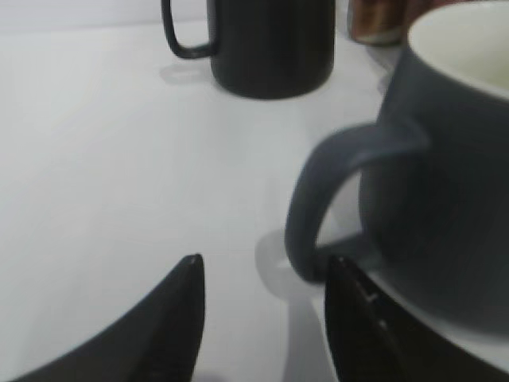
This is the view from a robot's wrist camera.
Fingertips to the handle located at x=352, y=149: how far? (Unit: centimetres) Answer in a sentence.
The gap between the jaw tips and the handle located at x=352, y=149 is about 5 centimeters.
